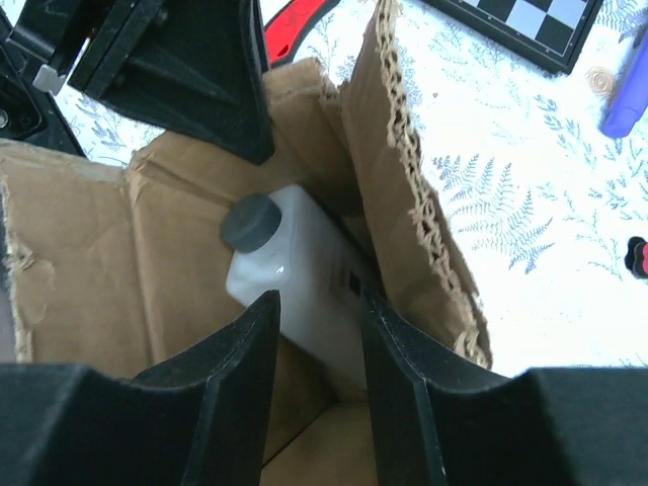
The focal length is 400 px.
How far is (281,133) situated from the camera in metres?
0.186

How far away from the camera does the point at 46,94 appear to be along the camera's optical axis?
1.250 ft

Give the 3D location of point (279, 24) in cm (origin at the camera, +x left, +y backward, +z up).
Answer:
(4.4, -39.1, 22.0)

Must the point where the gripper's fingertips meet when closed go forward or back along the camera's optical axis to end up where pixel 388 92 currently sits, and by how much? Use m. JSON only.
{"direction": "back", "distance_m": 0.025}

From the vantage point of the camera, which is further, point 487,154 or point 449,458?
point 487,154

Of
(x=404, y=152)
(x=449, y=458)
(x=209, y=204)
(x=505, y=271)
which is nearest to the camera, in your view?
(x=449, y=458)

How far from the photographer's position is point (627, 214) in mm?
428

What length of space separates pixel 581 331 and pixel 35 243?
1.526 ft

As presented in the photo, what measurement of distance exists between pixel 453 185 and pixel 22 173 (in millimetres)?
363

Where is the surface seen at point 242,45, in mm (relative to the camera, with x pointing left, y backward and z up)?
(30, -146, 75)

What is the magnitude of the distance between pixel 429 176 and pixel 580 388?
0.397 metres

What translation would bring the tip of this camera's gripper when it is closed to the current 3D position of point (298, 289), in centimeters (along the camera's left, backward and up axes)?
(1.3, -6.9, -0.4)

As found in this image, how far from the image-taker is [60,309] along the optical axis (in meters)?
0.147

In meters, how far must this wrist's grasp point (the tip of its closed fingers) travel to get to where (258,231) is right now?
0.079

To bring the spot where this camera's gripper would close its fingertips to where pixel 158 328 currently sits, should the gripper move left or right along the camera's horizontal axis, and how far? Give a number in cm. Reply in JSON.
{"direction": "left", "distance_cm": 7.3}

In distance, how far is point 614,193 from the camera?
42.9cm

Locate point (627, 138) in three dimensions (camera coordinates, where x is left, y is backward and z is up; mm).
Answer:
(-337, -438, 122)

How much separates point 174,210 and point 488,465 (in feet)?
0.617

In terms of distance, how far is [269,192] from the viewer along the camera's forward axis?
229 millimetres

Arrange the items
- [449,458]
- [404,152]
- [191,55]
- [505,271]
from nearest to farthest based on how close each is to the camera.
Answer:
[449,458]
[404,152]
[191,55]
[505,271]

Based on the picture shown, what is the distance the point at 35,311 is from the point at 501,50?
1.586ft

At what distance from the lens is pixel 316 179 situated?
22.4 centimetres

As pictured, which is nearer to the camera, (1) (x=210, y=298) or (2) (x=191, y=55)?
(2) (x=191, y=55)

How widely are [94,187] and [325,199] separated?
12.7 centimetres

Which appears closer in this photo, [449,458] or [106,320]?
[449,458]

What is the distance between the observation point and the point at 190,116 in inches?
6.64

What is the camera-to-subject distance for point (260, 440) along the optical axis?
0.103 metres
